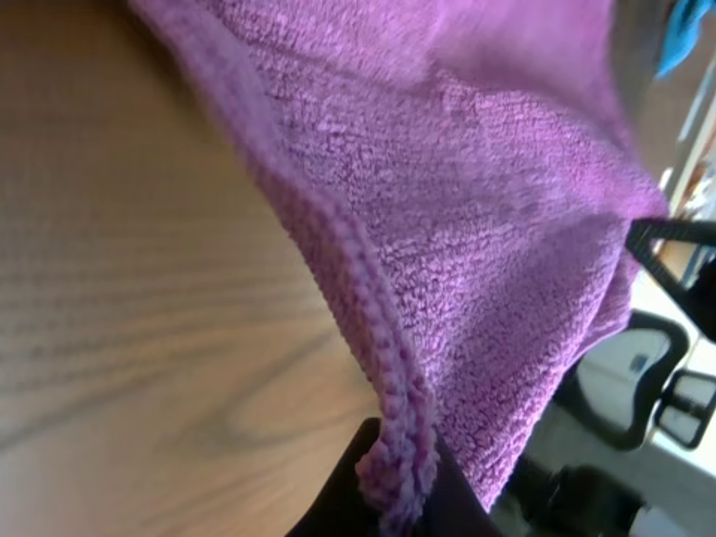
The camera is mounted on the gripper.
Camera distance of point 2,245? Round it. ~13cm
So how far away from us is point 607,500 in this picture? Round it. ~44cm
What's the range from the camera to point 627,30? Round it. ~41cm
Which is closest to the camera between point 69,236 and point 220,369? Point 69,236
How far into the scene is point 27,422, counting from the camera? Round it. ~15cm
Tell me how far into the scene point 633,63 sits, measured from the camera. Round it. ~46cm
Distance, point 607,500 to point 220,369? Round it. ~41cm
